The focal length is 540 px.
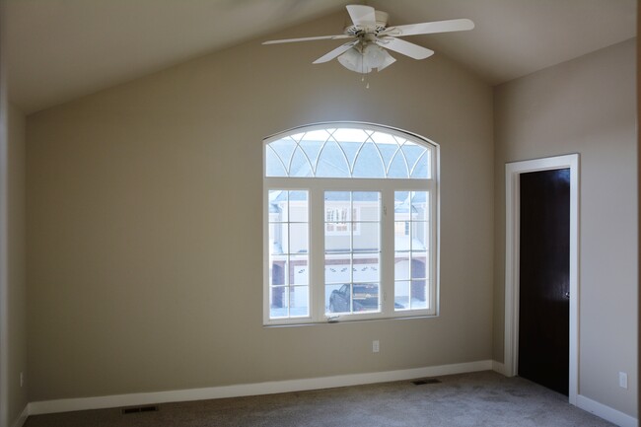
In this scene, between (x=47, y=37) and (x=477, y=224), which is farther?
(x=477, y=224)

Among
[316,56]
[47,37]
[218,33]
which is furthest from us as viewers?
[316,56]

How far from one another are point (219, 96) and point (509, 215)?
2990 millimetres

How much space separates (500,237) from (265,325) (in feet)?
8.20

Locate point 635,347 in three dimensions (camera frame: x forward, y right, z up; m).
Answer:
(4.00, 2.32, -0.99)

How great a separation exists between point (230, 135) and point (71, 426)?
2613 millimetres

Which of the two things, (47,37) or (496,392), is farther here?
(496,392)

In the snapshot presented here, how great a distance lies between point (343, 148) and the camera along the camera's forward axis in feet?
17.0

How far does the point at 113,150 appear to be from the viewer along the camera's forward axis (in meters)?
4.50

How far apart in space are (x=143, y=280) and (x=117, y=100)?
1.52 m

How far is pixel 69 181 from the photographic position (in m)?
4.39

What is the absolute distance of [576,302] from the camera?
449 centimetres

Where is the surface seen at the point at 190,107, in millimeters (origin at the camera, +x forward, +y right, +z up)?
(4672, -1117, 909)

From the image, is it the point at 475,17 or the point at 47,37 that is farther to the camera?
the point at 475,17

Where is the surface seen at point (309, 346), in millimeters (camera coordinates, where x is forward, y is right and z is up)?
(4965, -104, -1218)

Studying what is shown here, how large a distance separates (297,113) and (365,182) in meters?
0.93

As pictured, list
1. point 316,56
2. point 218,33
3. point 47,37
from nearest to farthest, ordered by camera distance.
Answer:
point 47,37
point 218,33
point 316,56

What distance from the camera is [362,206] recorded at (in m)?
5.25

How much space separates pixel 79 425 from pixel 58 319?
2.79 feet

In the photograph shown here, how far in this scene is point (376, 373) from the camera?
16.9 feet

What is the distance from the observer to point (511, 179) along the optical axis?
5.29m

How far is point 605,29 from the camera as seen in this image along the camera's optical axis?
402cm

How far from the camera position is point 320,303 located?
5098 mm
